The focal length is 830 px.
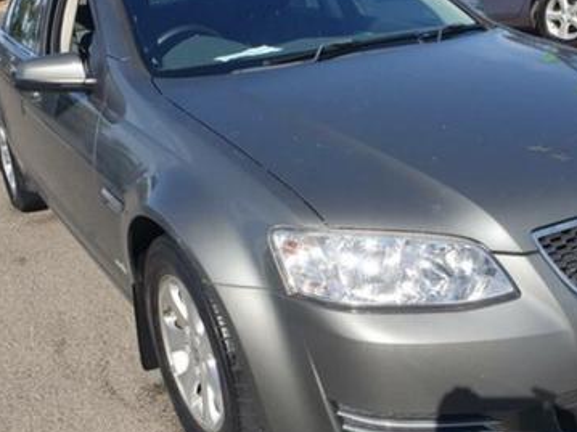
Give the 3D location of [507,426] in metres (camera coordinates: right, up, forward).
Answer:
(0.54, -0.52, 2.04)

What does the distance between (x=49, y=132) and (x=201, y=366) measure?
167cm

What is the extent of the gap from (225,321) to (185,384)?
0.55 metres

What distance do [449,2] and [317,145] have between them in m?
1.73

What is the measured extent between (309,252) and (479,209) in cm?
44

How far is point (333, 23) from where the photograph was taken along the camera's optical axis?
11.1 feet

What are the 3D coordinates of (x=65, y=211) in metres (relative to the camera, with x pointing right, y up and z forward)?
(-1.01, 0.02, 3.81)

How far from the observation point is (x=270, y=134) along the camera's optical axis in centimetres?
244

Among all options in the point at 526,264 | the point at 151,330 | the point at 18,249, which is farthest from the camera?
the point at 18,249

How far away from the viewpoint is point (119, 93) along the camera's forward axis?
9.61ft

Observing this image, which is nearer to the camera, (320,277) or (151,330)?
(320,277)

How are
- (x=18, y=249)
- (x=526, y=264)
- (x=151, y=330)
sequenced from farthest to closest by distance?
(x=18, y=249) > (x=151, y=330) > (x=526, y=264)

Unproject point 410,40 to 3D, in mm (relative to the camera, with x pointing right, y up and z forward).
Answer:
(490, 703, 3299)

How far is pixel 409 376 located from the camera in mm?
1987

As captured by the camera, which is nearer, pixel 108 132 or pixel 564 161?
pixel 564 161

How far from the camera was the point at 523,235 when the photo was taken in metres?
2.01

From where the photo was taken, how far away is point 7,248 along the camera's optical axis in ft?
15.9

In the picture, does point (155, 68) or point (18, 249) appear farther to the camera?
point (18, 249)

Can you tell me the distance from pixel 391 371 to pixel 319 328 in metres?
0.20

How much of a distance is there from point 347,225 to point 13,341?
7.16 ft

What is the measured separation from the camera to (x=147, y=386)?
3.16 metres

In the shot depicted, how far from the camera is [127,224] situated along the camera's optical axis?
8.82 ft

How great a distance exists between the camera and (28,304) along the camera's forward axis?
13.3 feet
